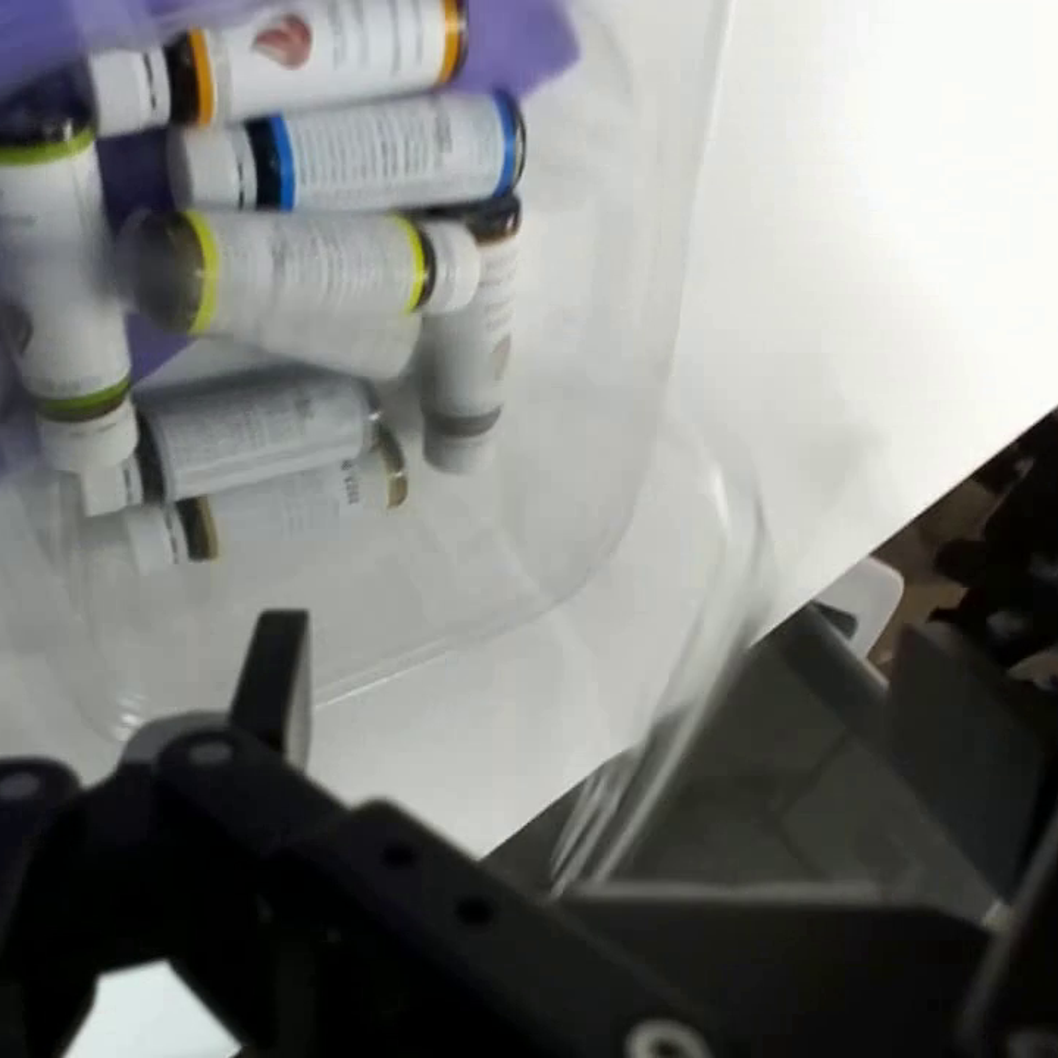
| the white bottle at [434, 149] grip opening | 19 mm |
| the white bottle at [434, 149] z distance from camera | 222 mm |
| the white bottle at [434, 149] end-to-end length | 76 mm |
